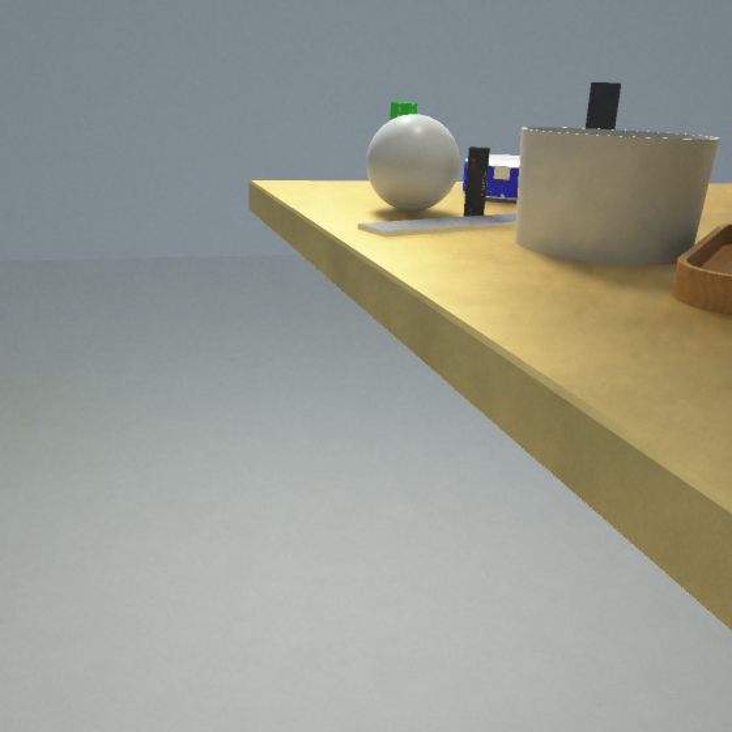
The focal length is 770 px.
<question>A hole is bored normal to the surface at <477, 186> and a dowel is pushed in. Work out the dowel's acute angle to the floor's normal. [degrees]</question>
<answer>Approx. 90 deg</answer>
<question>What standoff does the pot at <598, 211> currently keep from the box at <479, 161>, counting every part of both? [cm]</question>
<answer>Approx. 6.0 cm</answer>
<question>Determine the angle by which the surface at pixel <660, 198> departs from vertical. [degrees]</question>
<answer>Approx. 3 deg</answer>
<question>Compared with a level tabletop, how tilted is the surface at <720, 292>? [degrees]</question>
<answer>Approx. 90 deg</answer>
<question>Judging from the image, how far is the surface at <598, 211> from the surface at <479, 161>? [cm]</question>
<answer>Approx. 15.7 cm</answer>
